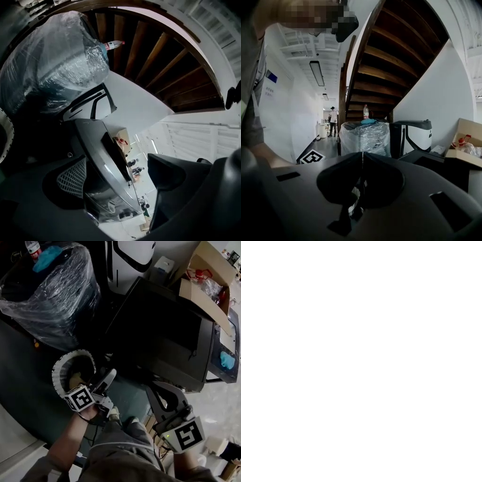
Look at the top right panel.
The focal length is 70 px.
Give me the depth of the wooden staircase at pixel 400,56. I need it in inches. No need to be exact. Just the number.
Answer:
30
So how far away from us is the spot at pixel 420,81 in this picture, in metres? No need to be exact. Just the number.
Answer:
1.05
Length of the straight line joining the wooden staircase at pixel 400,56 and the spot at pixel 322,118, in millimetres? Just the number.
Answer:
5099
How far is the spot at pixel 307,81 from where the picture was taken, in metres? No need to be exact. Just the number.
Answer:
2.11
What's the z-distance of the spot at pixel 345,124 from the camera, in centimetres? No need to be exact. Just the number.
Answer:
90
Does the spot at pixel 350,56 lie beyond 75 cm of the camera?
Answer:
yes
